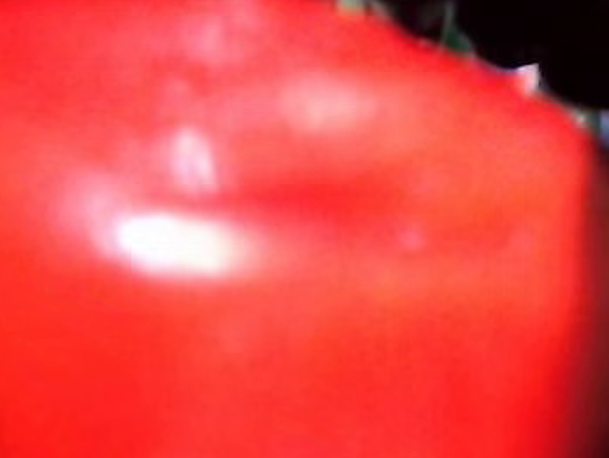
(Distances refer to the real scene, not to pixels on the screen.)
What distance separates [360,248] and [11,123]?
23 mm

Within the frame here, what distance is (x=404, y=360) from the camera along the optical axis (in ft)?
0.111

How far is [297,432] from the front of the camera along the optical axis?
0.108 feet

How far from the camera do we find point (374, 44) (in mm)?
40

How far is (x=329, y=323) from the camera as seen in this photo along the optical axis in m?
0.034

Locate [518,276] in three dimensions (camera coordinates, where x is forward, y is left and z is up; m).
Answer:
(0.035, -0.015, -0.003)

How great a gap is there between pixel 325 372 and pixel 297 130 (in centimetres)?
1.7

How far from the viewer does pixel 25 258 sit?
33 millimetres

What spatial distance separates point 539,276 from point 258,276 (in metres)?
0.019

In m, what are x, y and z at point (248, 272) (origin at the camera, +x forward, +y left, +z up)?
(0.034, 0.003, -0.003)

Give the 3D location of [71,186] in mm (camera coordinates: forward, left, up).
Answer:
(35, 14, 2)

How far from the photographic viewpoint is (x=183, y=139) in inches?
1.46

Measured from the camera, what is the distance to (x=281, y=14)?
0.040m

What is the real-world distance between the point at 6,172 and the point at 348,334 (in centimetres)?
2.3

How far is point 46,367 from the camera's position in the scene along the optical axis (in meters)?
0.034

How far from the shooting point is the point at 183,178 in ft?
0.119

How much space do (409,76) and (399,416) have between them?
0.080ft
